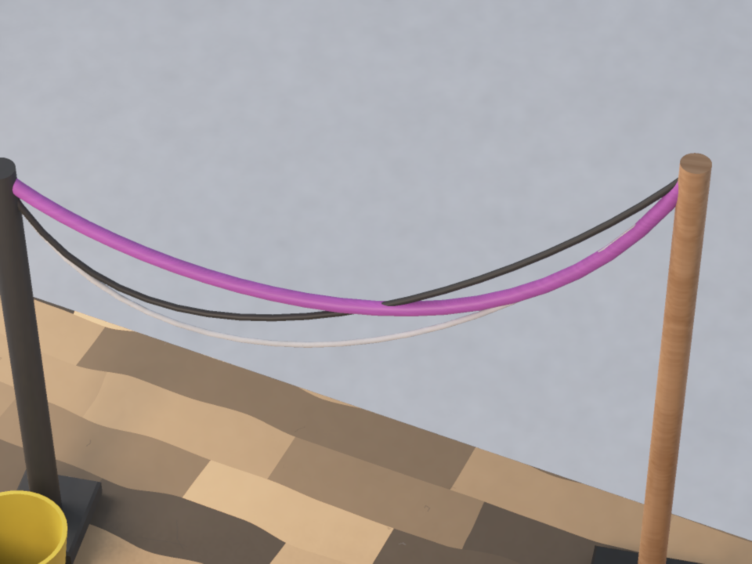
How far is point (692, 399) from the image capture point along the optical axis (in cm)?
289.1

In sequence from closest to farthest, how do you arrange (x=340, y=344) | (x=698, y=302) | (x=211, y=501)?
(x=340, y=344)
(x=211, y=501)
(x=698, y=302)

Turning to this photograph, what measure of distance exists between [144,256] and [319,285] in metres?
1.49

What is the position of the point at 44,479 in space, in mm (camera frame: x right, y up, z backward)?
(-228, -135, -1710)

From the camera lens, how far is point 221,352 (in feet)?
9.68

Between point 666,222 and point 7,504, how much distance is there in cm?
158.3

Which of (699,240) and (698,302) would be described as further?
(698,302)

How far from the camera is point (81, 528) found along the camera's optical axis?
1737 millimetres

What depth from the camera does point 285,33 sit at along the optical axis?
3.40 meters

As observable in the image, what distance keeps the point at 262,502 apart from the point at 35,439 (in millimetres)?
181

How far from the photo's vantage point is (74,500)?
1.75 metres

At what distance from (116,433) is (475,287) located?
4.111 ft

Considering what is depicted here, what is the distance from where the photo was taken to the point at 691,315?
147.5 cm

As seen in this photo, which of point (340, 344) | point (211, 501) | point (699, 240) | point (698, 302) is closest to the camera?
point (699, 240)

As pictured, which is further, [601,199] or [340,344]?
[601,199]

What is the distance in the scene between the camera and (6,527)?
168.1cm

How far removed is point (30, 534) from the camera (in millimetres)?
1685

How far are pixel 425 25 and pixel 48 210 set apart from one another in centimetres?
191.5

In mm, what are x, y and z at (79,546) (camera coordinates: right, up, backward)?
(-207, -185, -1738)

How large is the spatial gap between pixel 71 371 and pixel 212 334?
0.31 m

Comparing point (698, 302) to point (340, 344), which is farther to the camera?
point (698, 302)

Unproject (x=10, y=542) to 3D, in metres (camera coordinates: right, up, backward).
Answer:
(-0.248, -0.177, -1.689)

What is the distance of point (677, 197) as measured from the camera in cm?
141.6
